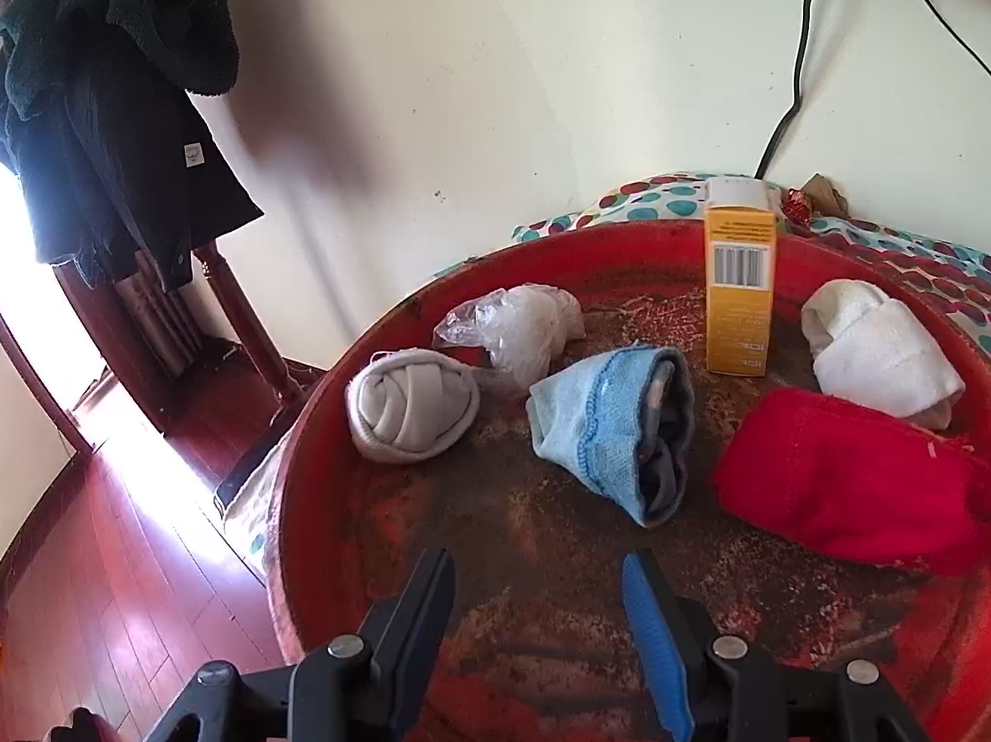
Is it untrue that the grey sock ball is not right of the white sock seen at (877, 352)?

no

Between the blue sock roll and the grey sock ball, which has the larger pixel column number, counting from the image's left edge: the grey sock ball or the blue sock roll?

the blue sock roll

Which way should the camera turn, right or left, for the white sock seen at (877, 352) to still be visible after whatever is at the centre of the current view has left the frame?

right

